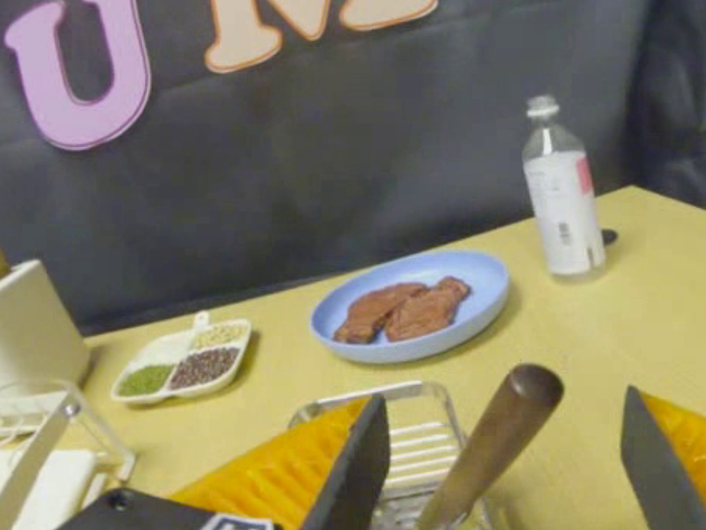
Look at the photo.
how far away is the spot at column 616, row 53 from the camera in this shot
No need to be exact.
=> about 64 cm
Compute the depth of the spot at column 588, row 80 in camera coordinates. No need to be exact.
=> about 67 cm
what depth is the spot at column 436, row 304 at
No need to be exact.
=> about 49 cm
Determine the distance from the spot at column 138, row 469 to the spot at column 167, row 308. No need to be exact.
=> about 52 cm
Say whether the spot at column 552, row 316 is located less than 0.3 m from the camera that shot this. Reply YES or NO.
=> NO
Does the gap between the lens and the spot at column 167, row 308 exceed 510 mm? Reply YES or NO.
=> YES
